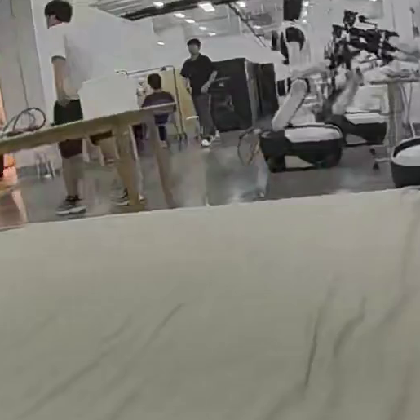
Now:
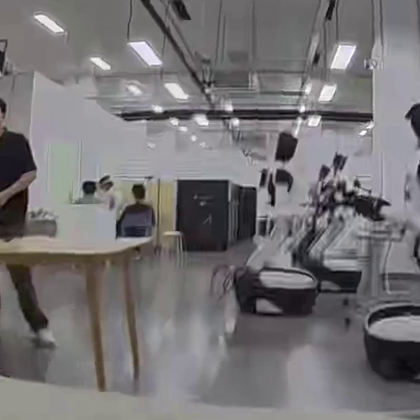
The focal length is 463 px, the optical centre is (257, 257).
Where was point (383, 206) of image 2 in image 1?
[391, 37]
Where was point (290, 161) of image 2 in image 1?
[299, 20]
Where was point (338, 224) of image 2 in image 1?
[356, 78]
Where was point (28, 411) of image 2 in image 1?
[75, 234]
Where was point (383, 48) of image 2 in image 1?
out of view
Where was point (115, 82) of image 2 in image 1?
out of view
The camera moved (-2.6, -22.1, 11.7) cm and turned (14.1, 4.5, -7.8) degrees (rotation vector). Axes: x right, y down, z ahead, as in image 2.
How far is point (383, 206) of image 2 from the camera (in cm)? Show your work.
In image 1: (391, 37)
Lens distortion: too large to triangulate
Depth by eye ~ 234.4 cm
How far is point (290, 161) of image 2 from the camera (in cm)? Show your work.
In image 1: (299, 20)
Lens distortion: too large to triangulate
Depth by eye ~ 393.8 cm
